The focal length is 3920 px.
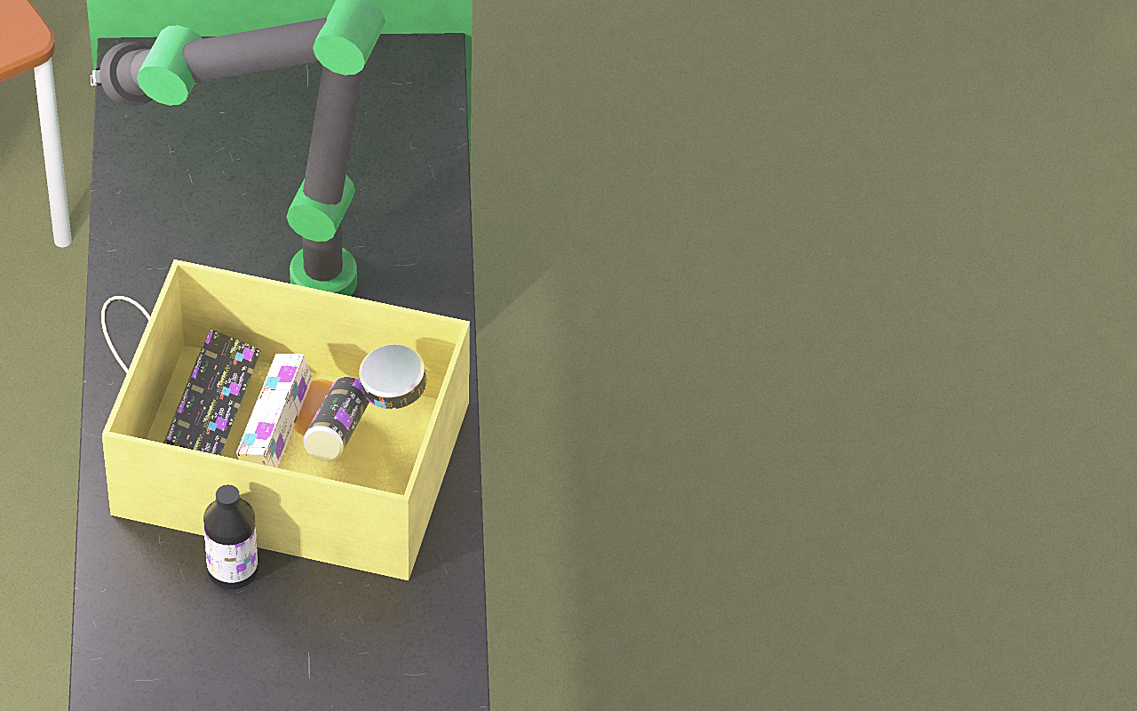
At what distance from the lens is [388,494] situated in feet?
16.058

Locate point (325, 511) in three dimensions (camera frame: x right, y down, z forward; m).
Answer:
(-0.307, 0.197, 4.949)

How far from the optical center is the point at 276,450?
5.009m

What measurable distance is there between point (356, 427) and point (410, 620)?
316mm

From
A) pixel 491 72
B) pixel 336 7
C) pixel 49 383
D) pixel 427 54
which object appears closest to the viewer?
pixel 336 7

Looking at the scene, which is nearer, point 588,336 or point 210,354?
point 210,354

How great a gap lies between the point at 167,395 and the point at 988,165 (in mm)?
1782

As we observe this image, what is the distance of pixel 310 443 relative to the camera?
16.349ft

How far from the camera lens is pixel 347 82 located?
4.961 m

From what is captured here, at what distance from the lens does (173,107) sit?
552.2 cm

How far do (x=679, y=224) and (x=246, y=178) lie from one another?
3.601 ft

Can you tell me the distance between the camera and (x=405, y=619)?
498.3 cm

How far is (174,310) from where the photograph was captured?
16.917ft

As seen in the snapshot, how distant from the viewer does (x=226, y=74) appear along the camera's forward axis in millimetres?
4952

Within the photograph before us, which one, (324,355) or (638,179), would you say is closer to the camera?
(324,355)

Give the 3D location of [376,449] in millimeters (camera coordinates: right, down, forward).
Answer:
(-253, 123, 5149)

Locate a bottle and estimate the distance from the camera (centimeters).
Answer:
(230, 539), 492.2 centimeters

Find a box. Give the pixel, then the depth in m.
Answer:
(212,394), 5.097 m

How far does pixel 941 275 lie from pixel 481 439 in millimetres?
811
